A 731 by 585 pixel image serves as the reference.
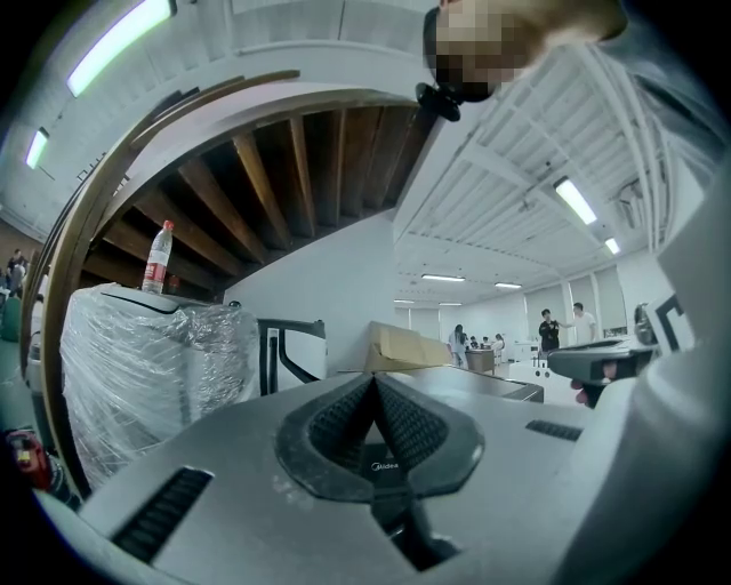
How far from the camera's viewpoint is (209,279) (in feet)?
4.092

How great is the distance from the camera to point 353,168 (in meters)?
1.148

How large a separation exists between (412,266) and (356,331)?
259.0 cm

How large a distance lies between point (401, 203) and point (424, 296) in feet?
11.023

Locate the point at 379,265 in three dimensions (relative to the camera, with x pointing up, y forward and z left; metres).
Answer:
(0.265, 1.798, -0.133)

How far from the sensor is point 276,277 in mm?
1537

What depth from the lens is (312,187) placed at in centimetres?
117.2

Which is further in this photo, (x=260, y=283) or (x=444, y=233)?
(x=444, y=233)

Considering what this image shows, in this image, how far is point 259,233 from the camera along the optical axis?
1251mm

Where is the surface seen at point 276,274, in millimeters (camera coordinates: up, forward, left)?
(153, 1540, 863)

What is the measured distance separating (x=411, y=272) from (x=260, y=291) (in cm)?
333.6

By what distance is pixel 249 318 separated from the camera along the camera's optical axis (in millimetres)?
518

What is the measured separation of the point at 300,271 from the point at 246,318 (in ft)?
3.826

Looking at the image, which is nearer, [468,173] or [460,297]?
[468,173]

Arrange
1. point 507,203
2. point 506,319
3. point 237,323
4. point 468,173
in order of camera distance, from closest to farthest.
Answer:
point 237,323 < point 468,173 < point 507,203 < point 506,319

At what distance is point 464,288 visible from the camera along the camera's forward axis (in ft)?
14.480

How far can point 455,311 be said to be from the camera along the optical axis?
510.1 centimetres

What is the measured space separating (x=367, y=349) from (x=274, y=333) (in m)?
0.900

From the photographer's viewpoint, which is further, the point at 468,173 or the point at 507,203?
the point at 507,203

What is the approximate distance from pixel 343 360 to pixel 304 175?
59.88 inches

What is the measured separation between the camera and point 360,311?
1.664 m

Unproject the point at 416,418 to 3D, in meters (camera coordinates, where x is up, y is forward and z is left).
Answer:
(-0.061, 0.069, -0.023)

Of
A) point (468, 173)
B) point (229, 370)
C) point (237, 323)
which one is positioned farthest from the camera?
point (468, 173)
